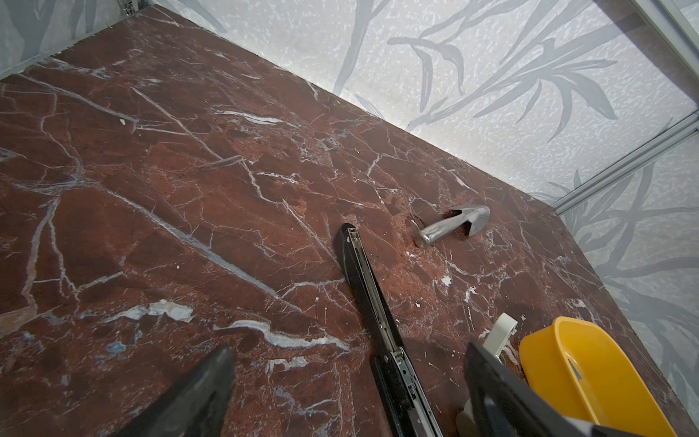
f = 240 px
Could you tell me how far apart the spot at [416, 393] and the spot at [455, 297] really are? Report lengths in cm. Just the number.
16.7
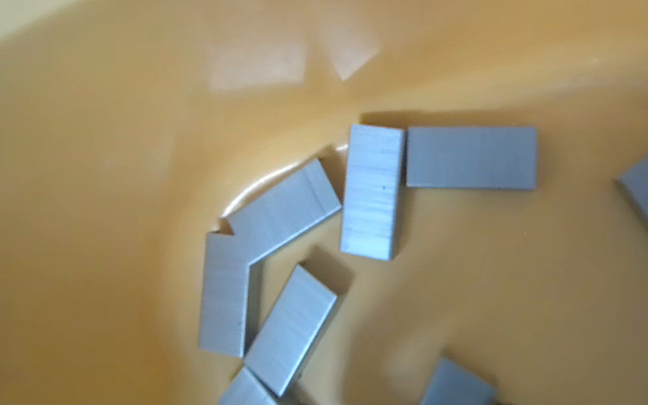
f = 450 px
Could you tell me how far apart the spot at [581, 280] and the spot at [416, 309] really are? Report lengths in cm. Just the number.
3.6
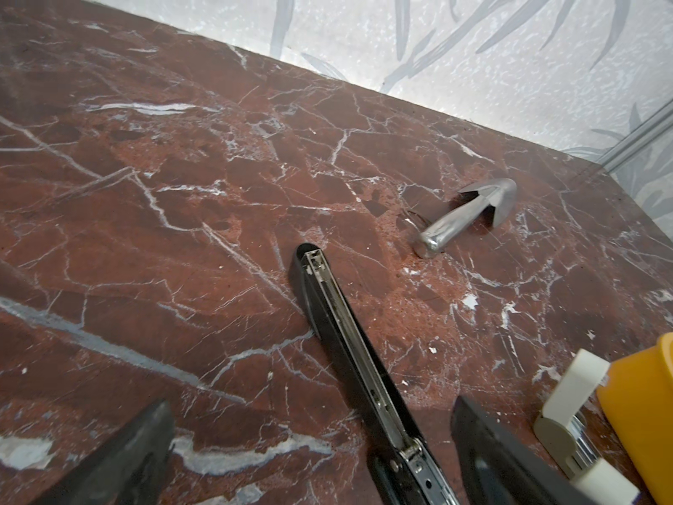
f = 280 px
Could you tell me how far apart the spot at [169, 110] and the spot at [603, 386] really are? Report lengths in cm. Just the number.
48.1
